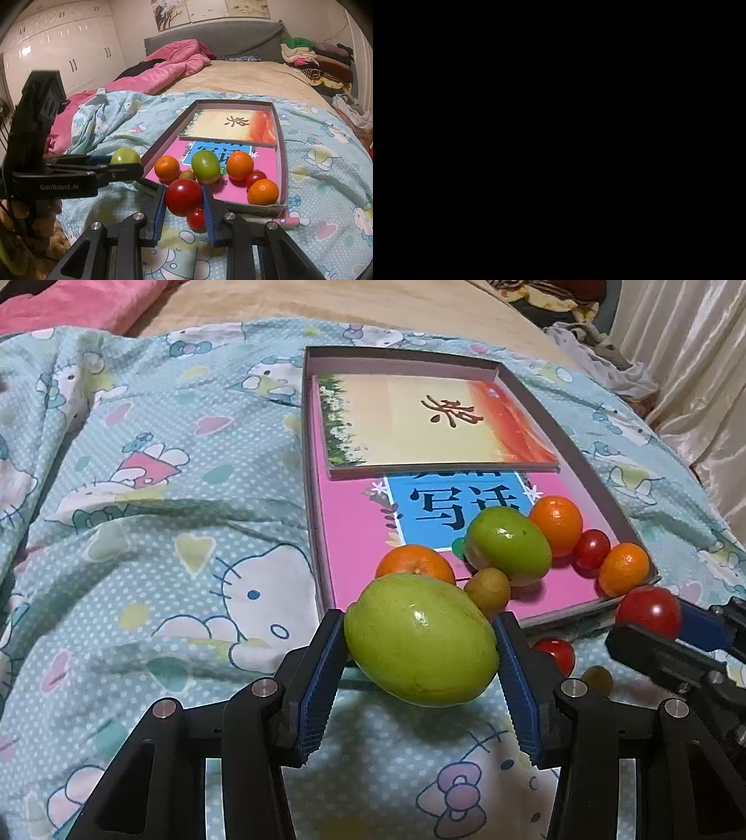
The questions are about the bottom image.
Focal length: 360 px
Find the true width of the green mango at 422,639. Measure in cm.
To grasp the green mango at 422,639, the gripper must open about 4.8cm.

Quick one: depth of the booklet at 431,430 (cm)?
The estimated depth of the booklet at 431,430 from the camera is 28.8cm.

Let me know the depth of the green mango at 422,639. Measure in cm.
In camera coordinates, the green mango at 422,639 has a depth of 9.5cm.

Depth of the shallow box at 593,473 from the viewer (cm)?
From the viewpoint of this photo, the shallow box at 593,473 is 27.8cm away.

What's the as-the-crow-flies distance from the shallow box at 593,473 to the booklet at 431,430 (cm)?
The estimated distance from the booklet at 431,430 to the shallow box at 593,473 is 14.3cm.

